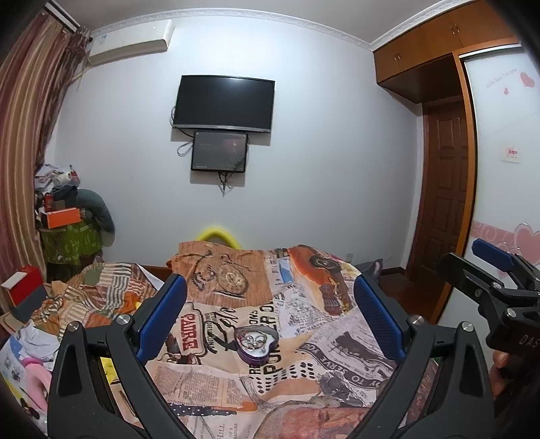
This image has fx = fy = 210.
which is nearer, the point at x=159, y=132 or the point at x=419, y=220
(A) the point at x=419, y=220
(B) the point at x=159, y=132
(B)

Out of the printed bedspread @ x=304, y=338 and the point at x=257, y=175, which one is the farther away?
(A) the printed bedspread @ x=304, y=338
(B) the point at x=257, y=175
(B)

Looking at this photo, what's the depth of the point at x=133, y=172?
(A) 133 cm
(B) 233 cm
(A)

Quick one: depth of the point at x=216, y=113?
(A) 61 cm
(B) 133 cm
(B)

What's the distance between the printed bedspread @ x=304, y=338 and the point at x=419, y=220?
(A) 213 cm
(B) 139 cm
(A)

Depth comparison between the point at x=360, y=313 and the point at x=291, y=57: which is farther?
(A) the point at x=360, y=313
(B) the point at x=291, y=57
(B)

